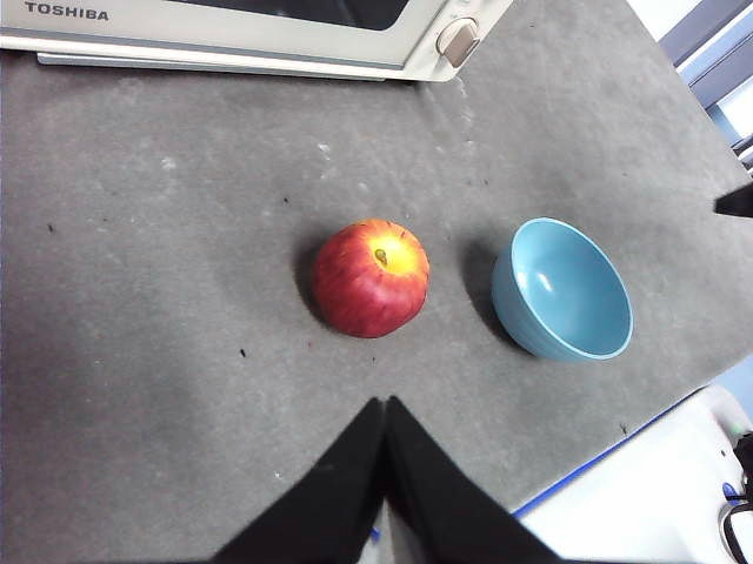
- How wide should I open the fingers to get around the bowl at (x=562, y=288)? Answer in a sentence.
- It's about 11.1 cm across.
- Could you tell me whether the apple at (x=370, y=280) would fit into a gap 4.6 cm wide? (Y/N)
- N
- Give me the range from the camera to the bowl at (x=562, y=288). Answer in a sentence.
- It's about 47.3 cm away.
